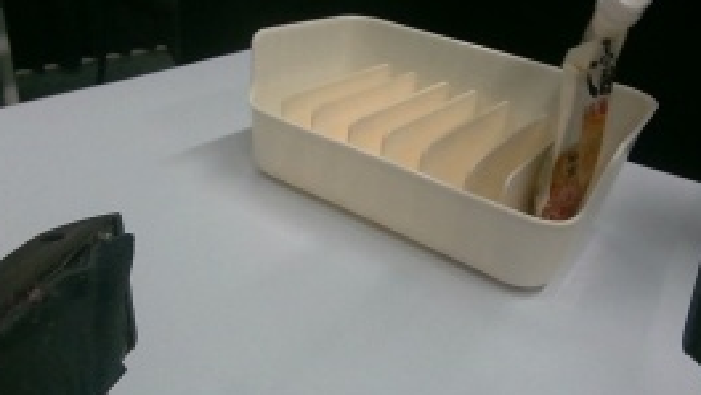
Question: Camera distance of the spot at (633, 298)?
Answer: Its depth is about 325 mm.

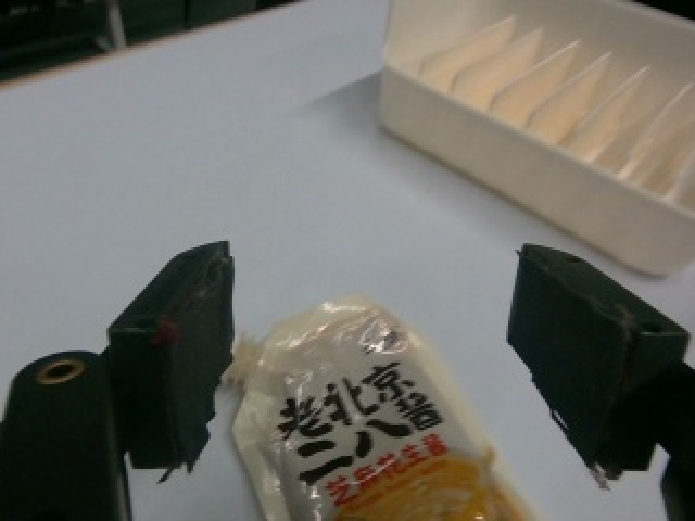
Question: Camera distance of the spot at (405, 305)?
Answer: Its depth is about 235 mm.

